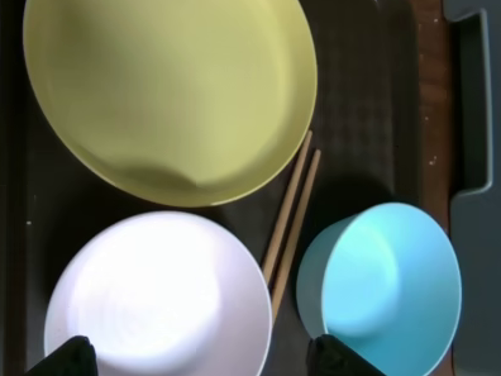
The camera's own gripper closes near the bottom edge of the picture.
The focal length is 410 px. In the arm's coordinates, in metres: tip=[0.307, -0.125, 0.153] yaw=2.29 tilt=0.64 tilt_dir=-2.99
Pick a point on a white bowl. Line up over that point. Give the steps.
White bowl: pixel (161, 293)
Going straight down, the gripper lands at: (97, 287)
Error right in the picture ≈ 0.038 m
Error up in the picture ≈ -0.004 m
Picture right, in the arm's axes = (cos(yaw), sin(yaw)) = (cos(2.29), sin(2.29)) = (-0.659, 0.752)
Picture up, in the arm's axes = (-sin(yaw), cos(yaw)) = (-0.752, -0.659)
Move = error right × picture right + error up × picture up = 0.038 × (-0.659, 0.752) + (-0.004) × (-0.752, -0.659) = (-0.022, 0.031) m
Target = tip + move = (0.307, -0.125) + (-0.022, 0.031) = (0.285, -0.094) m
Distance to move = √((-0.022)² + 0.031²) = 0.038 m
Already lined up (within 0.02 m)? 0.038 ≥ 0.02, so no
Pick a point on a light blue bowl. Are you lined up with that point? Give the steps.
Light blue bowl: pixel (380, 272)
Going straight down, the gripper lands at: (97, 287)
Error right in the picture ≈ 0.212 m
Error up in the picture ≈ 0.006 m
Picture right, in the arm's axes = (cos(yaw), sin(yaw)) = (cos(2.29), sin(2.29)) = (-0.659, 0.752)
Picture up, in the arm's axes = (-sin(yaw), cos(yaw)) = (-0.752, -0.659)
Move = error right × picture right + error up × picture up = 0.212 × (-0.659, 0.752) + 0.006 × (-0.752, -0.659) = (-0.144, 0.155) m
Target = tip + move = (0.307, -0.125) + (-0.144, 0.155) = (0.163, 0.030) m
Distance to move = √((-0.144)² + 0.155²) = 0.212 m
Lined up (within 0.02 m)? 0.212 ≥ 0.02, so no
